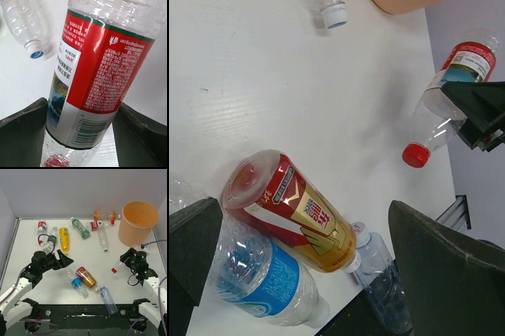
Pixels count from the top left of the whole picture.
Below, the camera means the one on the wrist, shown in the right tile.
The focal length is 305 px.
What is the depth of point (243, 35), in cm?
32.3
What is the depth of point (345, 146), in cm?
44.0
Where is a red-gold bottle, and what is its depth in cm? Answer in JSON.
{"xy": [296, 210], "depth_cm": 27.2}
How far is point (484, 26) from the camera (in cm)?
66.7
